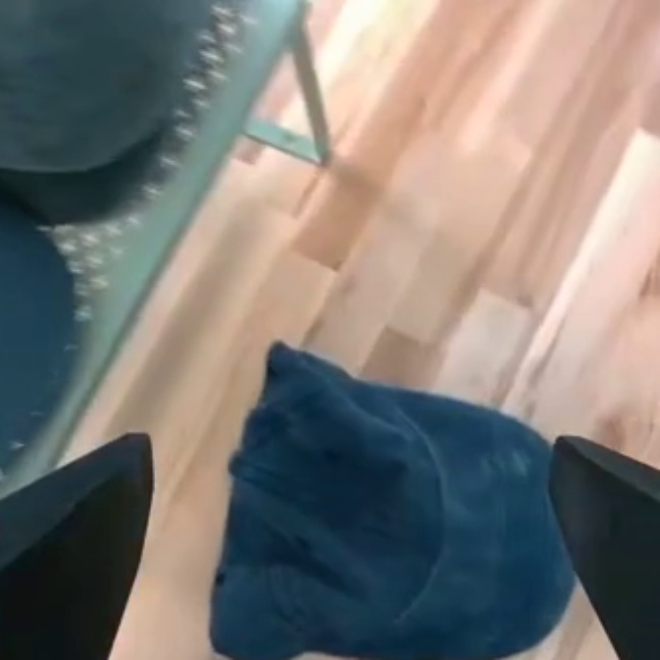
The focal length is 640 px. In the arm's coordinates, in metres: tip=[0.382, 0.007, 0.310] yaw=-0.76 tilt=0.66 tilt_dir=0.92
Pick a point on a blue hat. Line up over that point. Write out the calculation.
Blue hat: at (397, 520)
Spot straight below the gripper: (351, 536)
Offset right in the image: about 0.025 m
Offset up in the image: about 0.009 m
Image right, in the arm's axes = (cos(yaw), sin(yaw)) = (cos(-0.76), sin(-0.76)) = (0.725, -0.689)
Image up, in the arm's axes = (-sin(yaw), cos(yaw)) = (0.689, 0.725)
Move = offset right * image right + offset up * image up = 0.025 * (0.725, -0.689) + 0.009 * (0.689, 0.725) = (0.024, -0.011) m
Target = tip + move = (0.382, 0.007) + (0.024, -0.011) = (0.406, -0.004) m
Distance to move = sqrt(0.024^2 + (-0.011)^2) = 0.026 m
Lined up before moving (within 0.02 m)? 0.026 >= 0.02, so no
